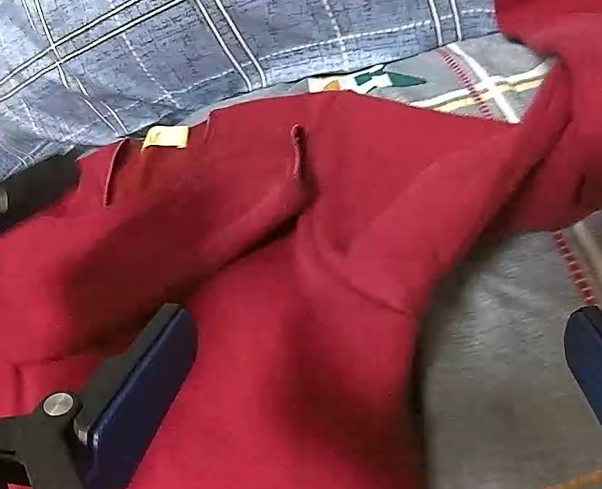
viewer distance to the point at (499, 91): 21.3 cm.
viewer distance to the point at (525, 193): 15.7 cm.
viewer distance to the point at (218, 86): 35.0 cm.
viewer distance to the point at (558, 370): 13.4 cm.
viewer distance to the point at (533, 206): 15.9 cm.
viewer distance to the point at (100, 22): 30.9 cm.
